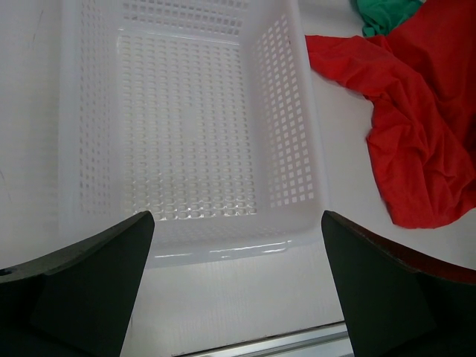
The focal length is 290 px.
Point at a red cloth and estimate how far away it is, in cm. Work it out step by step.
Pixel: (415, 72)
Opposite edges: (391, 32), (391, 217)
Size in pixels = 217 - 32 = 185 px
Real size ≈ 33.2 cm
Distance = focal length × real size / size in pixels = 290 × 33.2 / 185 = 52.0 cm
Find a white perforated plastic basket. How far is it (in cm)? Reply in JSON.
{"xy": [189, 120], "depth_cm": 39.5}
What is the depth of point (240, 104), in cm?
42.7
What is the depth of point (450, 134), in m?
0.485
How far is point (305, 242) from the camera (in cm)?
30.4
